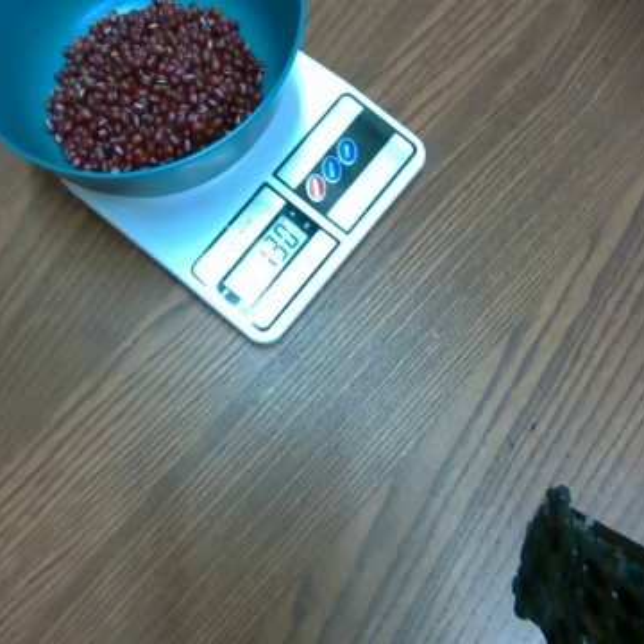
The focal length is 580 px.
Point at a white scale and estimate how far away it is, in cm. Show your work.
Pixel: (251, 235)
Endpoints: (168, 269), (331, 72)
Size in pixels = √((331 − 168)² + (269 − 72)²) = 256 px
Real size ≈ 15.1 cm
Depth = focal length × real size / size in pixels = 580 × 15.1 / 256 = 34.2 cm
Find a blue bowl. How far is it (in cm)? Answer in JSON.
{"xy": [13, 34], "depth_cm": 30.2}
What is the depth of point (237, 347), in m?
0.335
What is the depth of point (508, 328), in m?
0.326
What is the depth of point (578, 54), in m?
0.356
